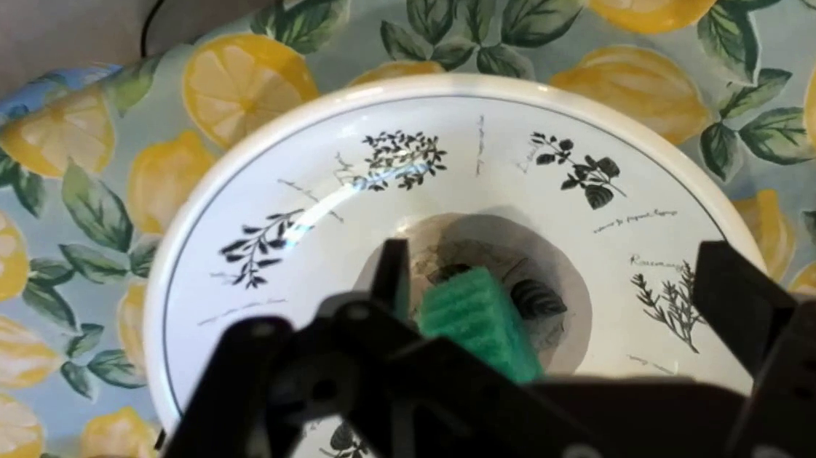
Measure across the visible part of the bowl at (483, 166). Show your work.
Actual size ~ 27.9 cm
Edges: (154, 263), (742, 222)
Apparent size = sqrt((742 - 154)**2 + (263 - 222)**2) = 589 px
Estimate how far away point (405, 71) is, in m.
0.294
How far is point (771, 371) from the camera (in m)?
0.090
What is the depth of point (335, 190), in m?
0.298
